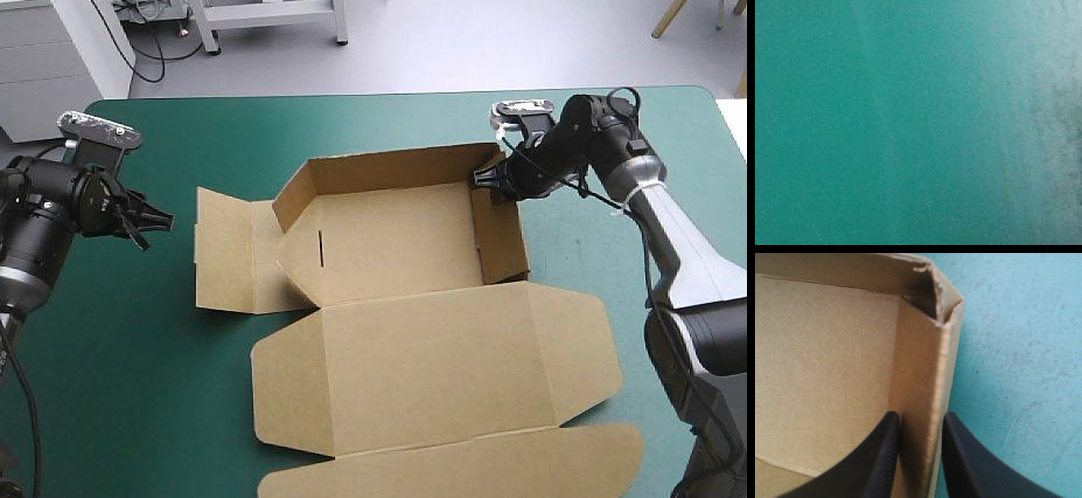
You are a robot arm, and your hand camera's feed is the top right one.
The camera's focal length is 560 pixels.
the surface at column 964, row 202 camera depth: 12.6 inches
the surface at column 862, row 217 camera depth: 13.1 inches
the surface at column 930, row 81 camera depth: 13.5 inches
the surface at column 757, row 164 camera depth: 14.2 inches
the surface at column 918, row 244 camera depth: 12.7 inches
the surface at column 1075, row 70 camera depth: 12.7 inches
